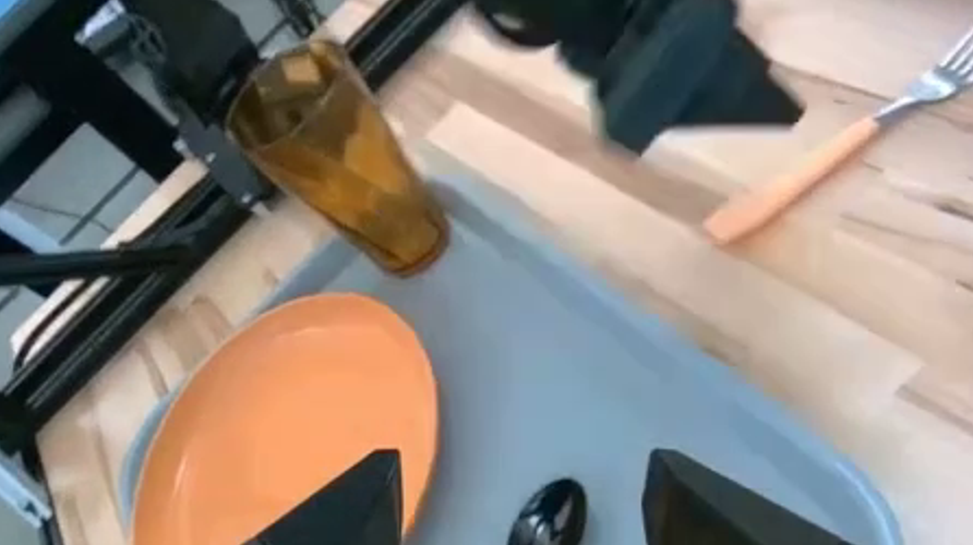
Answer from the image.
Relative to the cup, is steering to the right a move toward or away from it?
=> away from
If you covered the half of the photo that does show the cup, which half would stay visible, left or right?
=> right
